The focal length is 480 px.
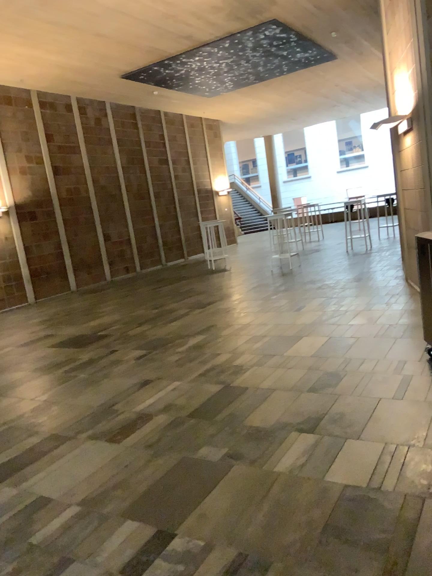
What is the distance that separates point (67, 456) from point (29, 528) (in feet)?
2.26

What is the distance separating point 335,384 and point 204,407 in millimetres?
1003

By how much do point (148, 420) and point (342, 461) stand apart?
58.5 inches

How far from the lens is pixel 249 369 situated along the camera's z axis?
4.28 m

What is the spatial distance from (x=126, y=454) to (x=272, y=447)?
928 mm

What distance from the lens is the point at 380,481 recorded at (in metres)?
2.36

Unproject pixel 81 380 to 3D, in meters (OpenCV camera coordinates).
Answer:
(-1.31, 0.91, 4.62)

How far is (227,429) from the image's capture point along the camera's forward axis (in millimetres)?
3164

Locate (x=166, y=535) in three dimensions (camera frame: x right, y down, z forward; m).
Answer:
(-0.23, 1.14, 2.19)

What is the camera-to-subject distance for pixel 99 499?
2566 mm

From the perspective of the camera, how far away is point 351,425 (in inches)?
117

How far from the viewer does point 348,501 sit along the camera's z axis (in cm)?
224

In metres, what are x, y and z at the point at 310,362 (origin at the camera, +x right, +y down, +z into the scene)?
(0.82, 0.67, 4.20)

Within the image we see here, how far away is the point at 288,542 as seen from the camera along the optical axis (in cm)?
204

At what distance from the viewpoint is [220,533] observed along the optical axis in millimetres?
2160

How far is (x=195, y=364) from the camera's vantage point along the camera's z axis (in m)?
4.63

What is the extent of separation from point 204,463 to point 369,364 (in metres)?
1.80
